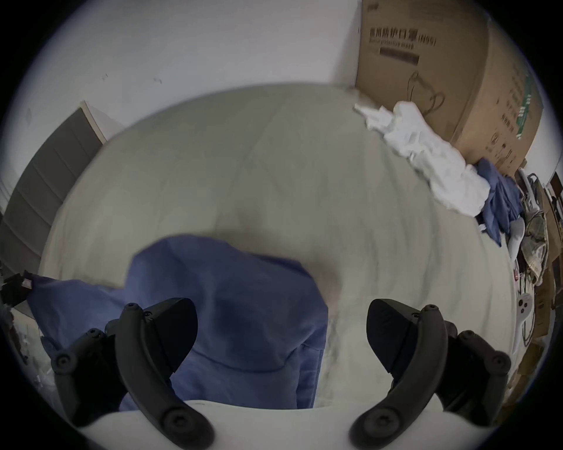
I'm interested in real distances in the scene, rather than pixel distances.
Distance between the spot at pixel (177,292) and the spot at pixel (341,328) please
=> 5.8 inches
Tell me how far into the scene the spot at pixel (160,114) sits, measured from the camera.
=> 19.5 inches
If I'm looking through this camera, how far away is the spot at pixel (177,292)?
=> 4.9 inches
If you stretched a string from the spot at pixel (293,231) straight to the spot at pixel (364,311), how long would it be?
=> 4.1 inches
